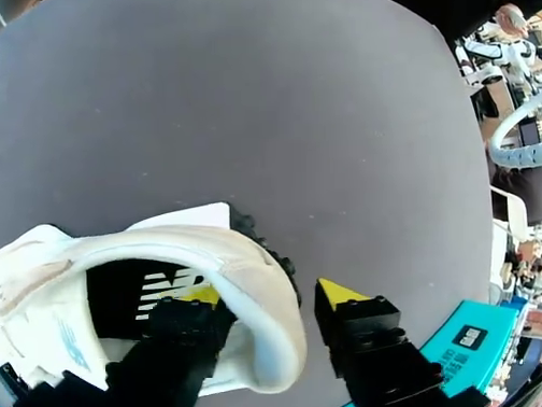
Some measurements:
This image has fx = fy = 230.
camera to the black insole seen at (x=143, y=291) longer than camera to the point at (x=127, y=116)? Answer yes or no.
No.
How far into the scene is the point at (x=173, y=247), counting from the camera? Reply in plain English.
85 mm, roughly.
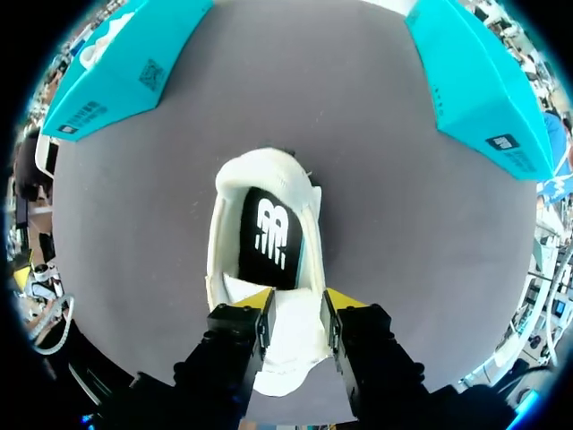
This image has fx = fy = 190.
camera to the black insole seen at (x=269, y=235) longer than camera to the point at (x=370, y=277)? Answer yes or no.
No.
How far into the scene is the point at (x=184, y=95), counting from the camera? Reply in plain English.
179 mm, roughly.
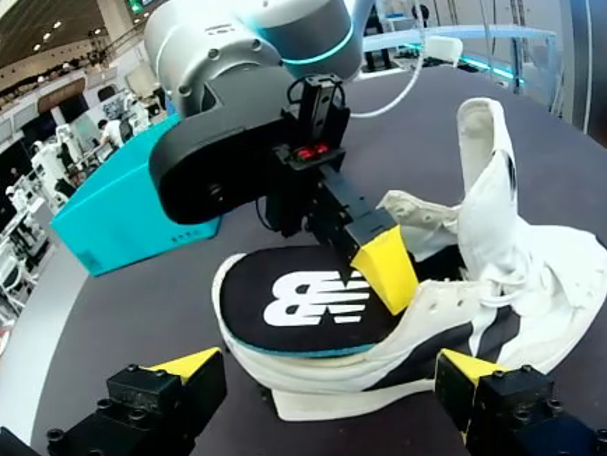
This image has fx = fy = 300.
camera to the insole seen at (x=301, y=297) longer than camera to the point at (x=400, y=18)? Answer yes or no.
No.
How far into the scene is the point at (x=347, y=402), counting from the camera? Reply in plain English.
173 mm, roughly.
